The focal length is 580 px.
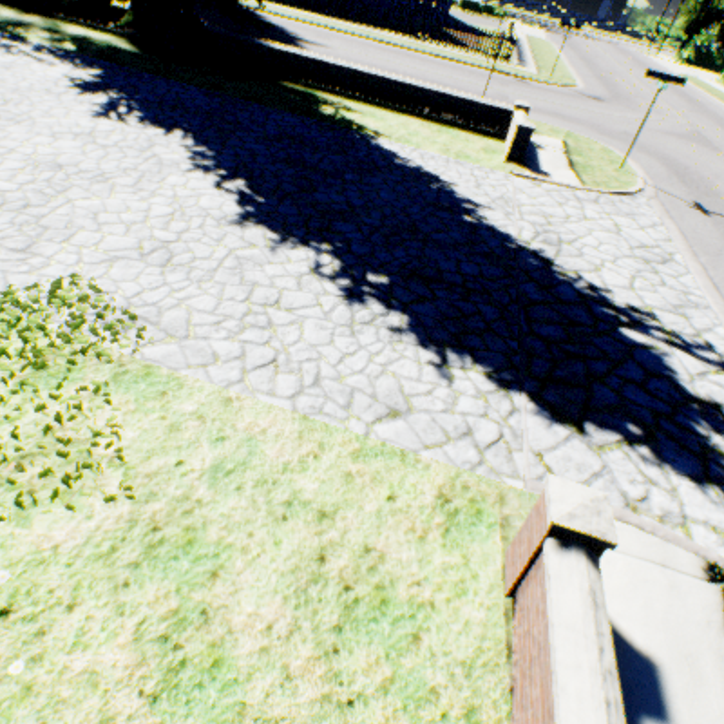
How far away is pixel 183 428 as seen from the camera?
5.21 metres

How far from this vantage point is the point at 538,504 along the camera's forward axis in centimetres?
454

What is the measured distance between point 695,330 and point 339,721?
789 centimetres

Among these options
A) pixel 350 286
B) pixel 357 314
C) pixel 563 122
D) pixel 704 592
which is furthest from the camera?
pixel 563 122

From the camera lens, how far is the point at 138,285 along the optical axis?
265 inches

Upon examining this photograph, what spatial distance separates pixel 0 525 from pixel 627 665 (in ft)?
14.9

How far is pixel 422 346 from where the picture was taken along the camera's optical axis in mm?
7128

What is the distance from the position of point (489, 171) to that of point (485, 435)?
9.21m

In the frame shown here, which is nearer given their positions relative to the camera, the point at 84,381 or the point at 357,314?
the point at 84,381

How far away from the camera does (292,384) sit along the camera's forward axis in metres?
6.02

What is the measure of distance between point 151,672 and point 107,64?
14.8m

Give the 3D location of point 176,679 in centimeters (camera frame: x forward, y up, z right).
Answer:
(367, -193, -115)

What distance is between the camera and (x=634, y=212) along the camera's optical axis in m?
13.2

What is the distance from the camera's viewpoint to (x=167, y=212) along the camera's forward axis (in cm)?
831

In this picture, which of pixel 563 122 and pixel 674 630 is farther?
pixel 563 122

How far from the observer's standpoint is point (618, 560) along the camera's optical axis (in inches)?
203

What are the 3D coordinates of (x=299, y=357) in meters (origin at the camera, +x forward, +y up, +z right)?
(6.40, 0.08, -0.71)

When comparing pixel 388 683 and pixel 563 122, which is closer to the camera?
pixel 388 683

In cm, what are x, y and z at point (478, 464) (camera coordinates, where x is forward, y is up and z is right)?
(578, -95, 111)

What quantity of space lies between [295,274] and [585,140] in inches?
550

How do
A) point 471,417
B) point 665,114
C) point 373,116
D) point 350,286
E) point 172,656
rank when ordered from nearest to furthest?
point 172,656
point 471,417
point 350,286
point 373,116
point 665,114

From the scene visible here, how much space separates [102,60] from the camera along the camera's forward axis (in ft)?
45.6

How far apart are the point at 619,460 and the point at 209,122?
10299 millimetres
